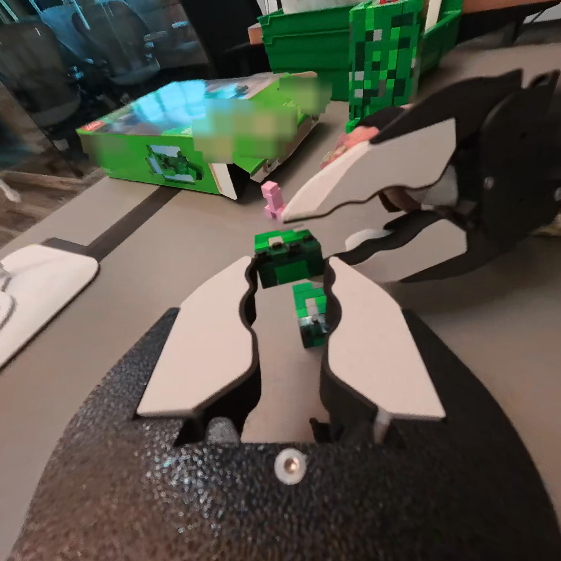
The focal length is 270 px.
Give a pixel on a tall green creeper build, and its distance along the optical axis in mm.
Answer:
(383, 55), 264 mm

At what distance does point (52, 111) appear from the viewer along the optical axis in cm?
220.4

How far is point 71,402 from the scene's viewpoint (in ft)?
0.684

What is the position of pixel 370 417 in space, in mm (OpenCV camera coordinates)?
(22, 33, 64)

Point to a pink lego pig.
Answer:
(272,201)

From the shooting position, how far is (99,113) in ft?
8.348

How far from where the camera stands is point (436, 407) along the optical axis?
2.46 inches

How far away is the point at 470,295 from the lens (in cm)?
19.7

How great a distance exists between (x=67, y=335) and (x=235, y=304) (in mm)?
246

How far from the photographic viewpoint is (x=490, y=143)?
124mm

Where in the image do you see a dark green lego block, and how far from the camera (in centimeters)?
(288, 258), 12.7 centimeters

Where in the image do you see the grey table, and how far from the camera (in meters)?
[487,323], 0.182 meters

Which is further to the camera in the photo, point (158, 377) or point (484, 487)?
point (158, 377)

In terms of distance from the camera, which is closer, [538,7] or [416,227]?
[416,227]

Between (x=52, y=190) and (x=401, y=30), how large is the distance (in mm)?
2884

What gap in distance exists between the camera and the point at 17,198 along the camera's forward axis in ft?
6.944

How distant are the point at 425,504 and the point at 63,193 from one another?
9.332 ft

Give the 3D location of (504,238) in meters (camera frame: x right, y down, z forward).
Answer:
(0.125, -0.023, 0.145)

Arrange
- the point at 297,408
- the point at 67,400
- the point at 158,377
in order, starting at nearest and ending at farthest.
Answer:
the point at 158,377 < the point at 297,408 < the point at 67,400

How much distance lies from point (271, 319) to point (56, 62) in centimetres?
328.6

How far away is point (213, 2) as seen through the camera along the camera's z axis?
104.8cm
